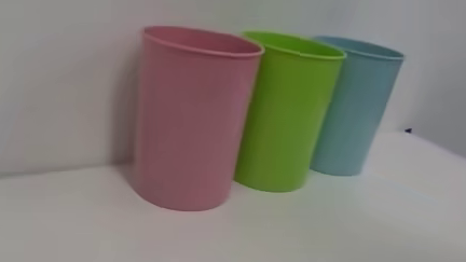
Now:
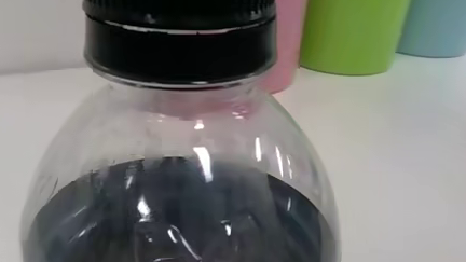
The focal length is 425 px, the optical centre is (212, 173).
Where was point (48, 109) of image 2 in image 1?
[35, 218]
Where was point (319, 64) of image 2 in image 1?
[250, 181]
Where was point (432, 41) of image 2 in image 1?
[336, 163]
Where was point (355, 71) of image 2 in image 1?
[277, 189]
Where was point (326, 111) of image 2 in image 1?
[252, 228]
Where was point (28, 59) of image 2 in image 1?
[15, 166]
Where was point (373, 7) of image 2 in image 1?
[291, 145]
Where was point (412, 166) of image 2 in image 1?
out of view
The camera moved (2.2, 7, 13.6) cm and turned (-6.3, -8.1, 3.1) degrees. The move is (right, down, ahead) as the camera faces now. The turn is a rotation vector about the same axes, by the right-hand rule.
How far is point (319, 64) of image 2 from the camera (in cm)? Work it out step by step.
In image 1: (250, 181)
Lens distortion: small
Without the rotation = (250, 181) rotated by (6.3, 8.1, -3.1) degrees = (311, 130)
Parallax in y = 130 - 64 = 66 px
Pixels from centre = 130 - 173 = -43 px
Depth = (focal length · move down - pixels from centre · move ahead) / parallax = (425 · 7 - (-43) · 13.6) / 66 = (2975 - (-584.8)) / 66 = 3559.8 / 66 = 53.9 cm
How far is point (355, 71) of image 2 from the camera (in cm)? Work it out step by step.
In image 1: (277, 189)
Lens distortion: small
Without the rotation = (277, 189) rotated by (6.3, 8.1, -3.1) degrees = (340, 137)
Parallax in y = 137 - 71 = 66 px
Pixels from centre = 137 - 173 = -36 px
Depth = (focal length · move down - pixels from centre · move ahead) / parallax = (425 · 7 - (-36) · 13.6) / 66 = (2975 - (-489.6)) / 66 = 3464.6 / 66 = 52.5 cm
